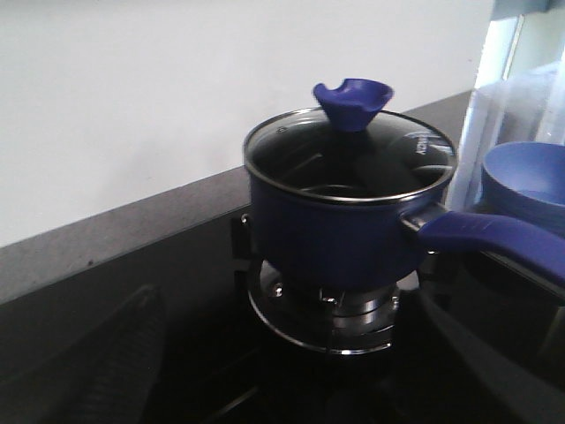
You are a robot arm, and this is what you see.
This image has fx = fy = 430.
**Question:** Find the left/right offset of the blue lid knob relative to the tips of the gripper.
1. left: 0.05 meters 2. right: 0.05 meters
**Answer:** 2. right: 0.05 meters

**Question:** Based on the hand-eye camera, up or down to aim at the blue lid knob?
1. up 2. down
**Answer:** 1. up

**Question:** How far in front of the tool tip does the blue lid knob sit along the tool axis, ignoring sideways offset?
1. 0.21 meters 2. 0.10 meters
**Answer:** 1. 0.21 meters

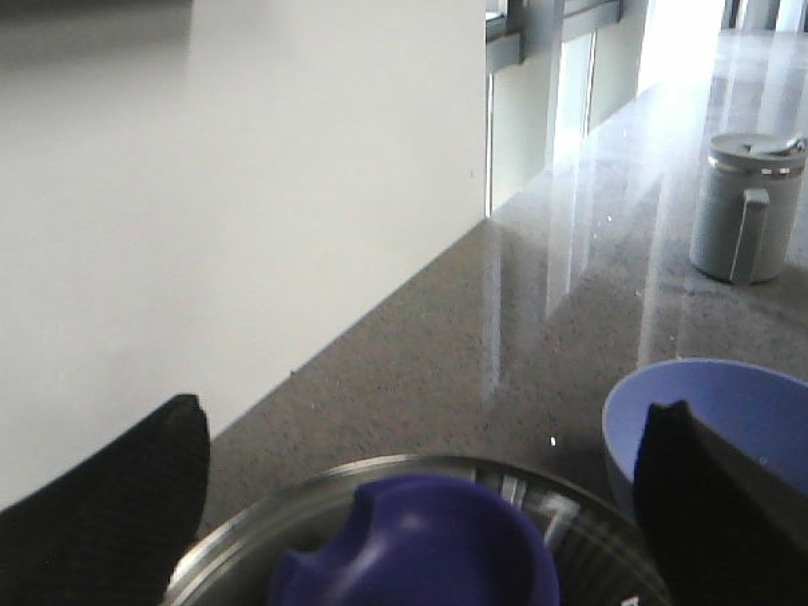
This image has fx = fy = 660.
**Question:** Find the left/right offset of the light blue bowl near (797, 431) relative to the tips of the gripper.
1. right: 0.23 meters 2. left: 0.23 meters
**Answer:** 1. right: 0.23 meters

**Question:** How far in front of the tool tip does the light blue bowl near (797, 431) sit along the tool axis, ignoring sideways offset?
1. 0.13 meters 2. 0.24 meters
**Answer:** 2. 0.24 meters

